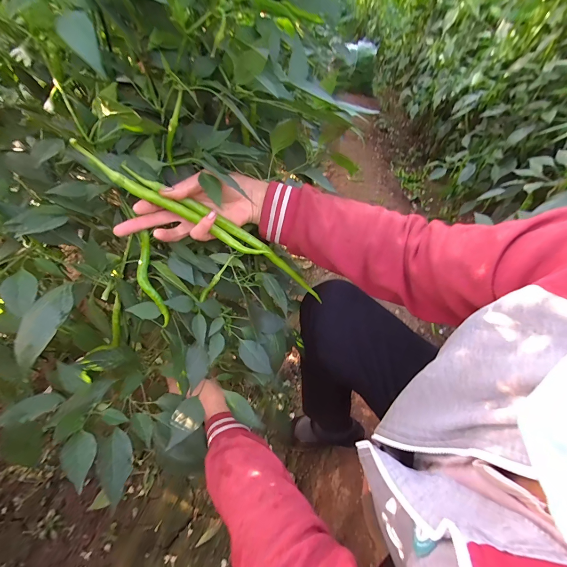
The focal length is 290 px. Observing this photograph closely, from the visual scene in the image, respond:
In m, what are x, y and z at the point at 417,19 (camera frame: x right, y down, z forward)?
(0.712, -1.404, 1.568)

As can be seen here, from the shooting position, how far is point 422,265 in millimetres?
349

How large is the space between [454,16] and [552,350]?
1516mm

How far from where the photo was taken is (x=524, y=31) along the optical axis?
803 mm

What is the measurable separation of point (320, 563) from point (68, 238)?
0.459 meters

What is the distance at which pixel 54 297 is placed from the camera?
0.321 meters

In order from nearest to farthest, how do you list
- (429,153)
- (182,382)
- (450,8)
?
(182,382) → (450,8) → (429,153)

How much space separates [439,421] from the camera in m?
0.296

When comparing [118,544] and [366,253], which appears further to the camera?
[118,544]

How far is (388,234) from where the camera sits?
384 mm

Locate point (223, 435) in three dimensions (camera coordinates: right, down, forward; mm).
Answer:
(-79, 202, 388)

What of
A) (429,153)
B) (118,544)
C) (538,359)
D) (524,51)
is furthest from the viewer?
(429,153)

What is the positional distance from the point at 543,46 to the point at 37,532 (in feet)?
6.001

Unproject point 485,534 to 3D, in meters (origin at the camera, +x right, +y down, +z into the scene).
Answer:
(0.132, 0.164, 0.191)

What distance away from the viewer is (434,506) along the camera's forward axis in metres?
0.249

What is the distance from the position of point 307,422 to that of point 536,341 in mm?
662

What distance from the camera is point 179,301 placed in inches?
14.52

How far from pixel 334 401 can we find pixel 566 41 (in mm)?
1064

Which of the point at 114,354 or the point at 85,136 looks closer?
the point at 85,136

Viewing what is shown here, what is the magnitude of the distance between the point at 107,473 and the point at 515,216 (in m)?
0.864

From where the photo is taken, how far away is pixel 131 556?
0.686m

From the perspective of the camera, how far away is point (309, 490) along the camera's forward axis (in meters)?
0.765

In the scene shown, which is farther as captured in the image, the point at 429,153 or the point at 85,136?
the point at 429,153
